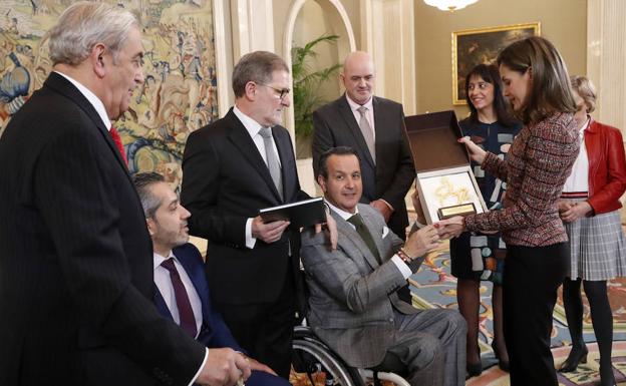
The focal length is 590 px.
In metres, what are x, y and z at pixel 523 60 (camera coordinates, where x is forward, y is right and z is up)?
(2.39, 0.85, 0.54)

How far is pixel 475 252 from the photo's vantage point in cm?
362

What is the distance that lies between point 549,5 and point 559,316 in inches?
260

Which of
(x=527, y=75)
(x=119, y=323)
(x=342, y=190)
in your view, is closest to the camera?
(x=119, y=323)

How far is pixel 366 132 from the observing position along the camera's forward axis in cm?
385

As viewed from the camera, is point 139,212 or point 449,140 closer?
point 139,212

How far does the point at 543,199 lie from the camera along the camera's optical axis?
93.3 inches

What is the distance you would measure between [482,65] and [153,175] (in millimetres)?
2209

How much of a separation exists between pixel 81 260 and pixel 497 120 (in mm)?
2891

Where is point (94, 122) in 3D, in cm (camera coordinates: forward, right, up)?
(140, -52, 17)

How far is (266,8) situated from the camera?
6.81 metres

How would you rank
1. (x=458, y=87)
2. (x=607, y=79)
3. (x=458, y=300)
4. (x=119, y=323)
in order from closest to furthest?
(x=119, y=323) → (x=458, y=300) → (x=607, y=79) → (x=458, y=87)

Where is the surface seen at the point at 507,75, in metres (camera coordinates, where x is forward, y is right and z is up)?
(2.46, 0.81, 0.49)

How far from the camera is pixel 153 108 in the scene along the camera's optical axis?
5344 millimetres

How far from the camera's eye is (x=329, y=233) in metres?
2.63

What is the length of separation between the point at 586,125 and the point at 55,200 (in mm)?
3002

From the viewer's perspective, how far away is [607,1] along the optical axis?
8797 millimetres

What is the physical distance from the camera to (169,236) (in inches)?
88.8

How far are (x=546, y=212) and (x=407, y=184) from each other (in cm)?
133

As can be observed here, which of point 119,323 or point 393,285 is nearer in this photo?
point 119,323

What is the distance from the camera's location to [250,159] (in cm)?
265

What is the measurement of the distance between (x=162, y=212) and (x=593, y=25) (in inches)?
345

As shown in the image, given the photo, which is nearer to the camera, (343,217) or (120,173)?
(120,173)
